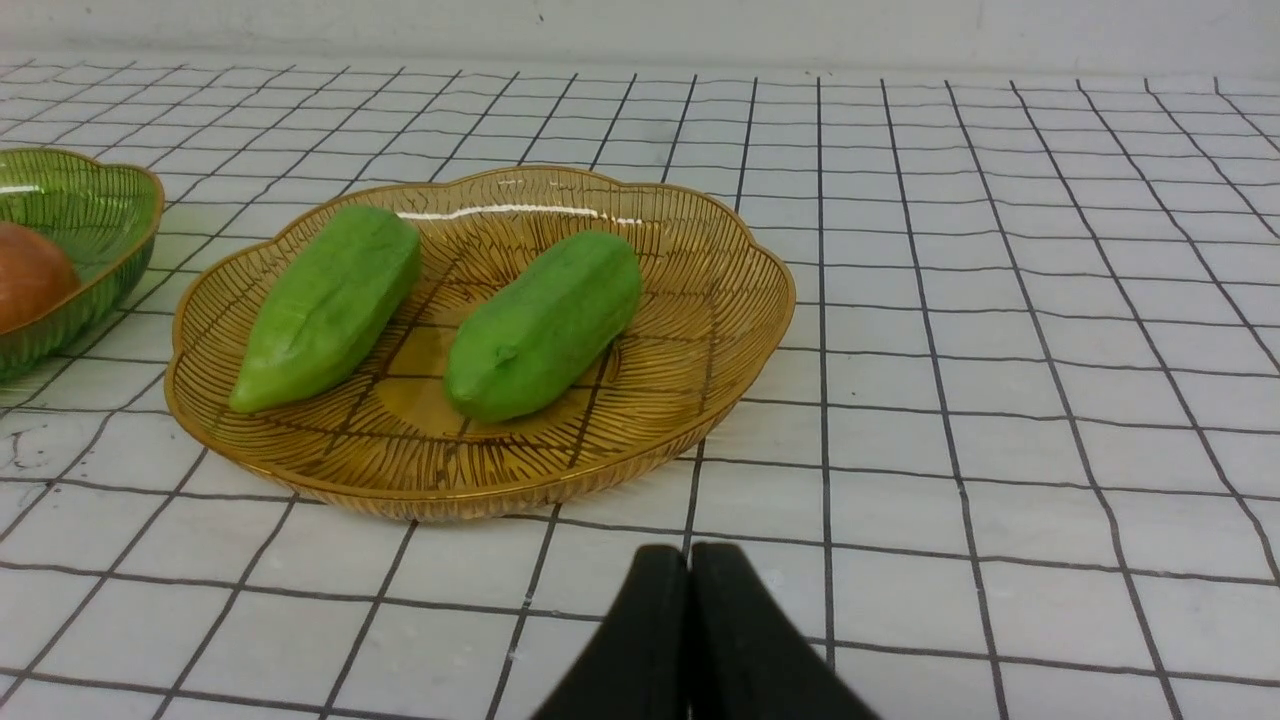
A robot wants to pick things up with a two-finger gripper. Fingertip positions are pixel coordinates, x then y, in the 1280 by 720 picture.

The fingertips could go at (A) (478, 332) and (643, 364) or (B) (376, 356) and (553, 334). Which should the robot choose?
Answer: A

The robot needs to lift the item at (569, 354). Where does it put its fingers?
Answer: [[437, 385], [622, 368]]

